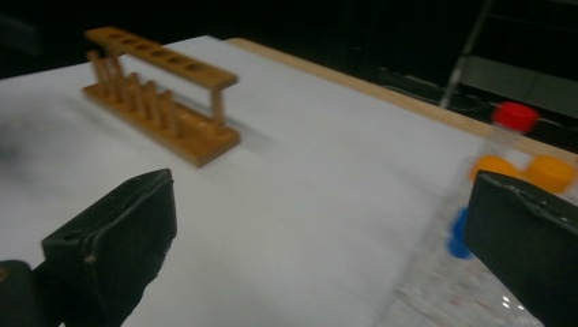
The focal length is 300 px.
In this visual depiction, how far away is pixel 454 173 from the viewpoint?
1.119 ft

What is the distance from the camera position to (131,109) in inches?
14.39

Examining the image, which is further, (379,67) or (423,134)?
(379,67)

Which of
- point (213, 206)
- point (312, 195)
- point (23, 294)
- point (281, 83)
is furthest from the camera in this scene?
point (281, 83)

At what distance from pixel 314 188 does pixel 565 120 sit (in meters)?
2.075

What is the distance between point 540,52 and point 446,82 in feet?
1.787

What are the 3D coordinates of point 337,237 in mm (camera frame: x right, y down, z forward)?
(43, 65, 258)

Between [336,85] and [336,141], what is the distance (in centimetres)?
17.3

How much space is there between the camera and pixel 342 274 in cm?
23.1

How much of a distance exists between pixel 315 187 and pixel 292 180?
0.083 feet

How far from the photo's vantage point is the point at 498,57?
1.512m

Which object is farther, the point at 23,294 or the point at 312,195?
the point at 312,195

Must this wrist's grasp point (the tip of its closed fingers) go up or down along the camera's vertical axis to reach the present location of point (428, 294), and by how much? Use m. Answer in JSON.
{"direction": "down", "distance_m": 0.059}

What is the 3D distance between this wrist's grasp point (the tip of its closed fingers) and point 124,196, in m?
0.064

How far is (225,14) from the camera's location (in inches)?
57.65

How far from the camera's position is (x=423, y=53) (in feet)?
6.690

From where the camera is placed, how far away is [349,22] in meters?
1.498

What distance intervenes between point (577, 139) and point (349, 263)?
2.040 meters

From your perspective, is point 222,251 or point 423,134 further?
point 423,134

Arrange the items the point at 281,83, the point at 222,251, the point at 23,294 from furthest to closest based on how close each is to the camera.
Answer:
the point at 281,83 → the point at 222,251 → the point at 23,294

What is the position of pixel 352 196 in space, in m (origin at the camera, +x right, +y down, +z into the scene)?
(0.065, 0.034, 0.300)

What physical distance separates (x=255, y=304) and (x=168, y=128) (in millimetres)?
228

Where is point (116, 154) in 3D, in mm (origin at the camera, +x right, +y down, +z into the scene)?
(-190, -10, 326)

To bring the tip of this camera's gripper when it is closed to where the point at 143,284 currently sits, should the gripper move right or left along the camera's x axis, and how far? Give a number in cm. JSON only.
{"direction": "left", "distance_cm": 4.3}

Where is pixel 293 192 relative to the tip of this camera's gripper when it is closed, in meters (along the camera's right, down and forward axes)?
(-0.003, 0.021, 0.187)

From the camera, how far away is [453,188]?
0.320 metres

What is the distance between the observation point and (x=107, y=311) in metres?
0.057
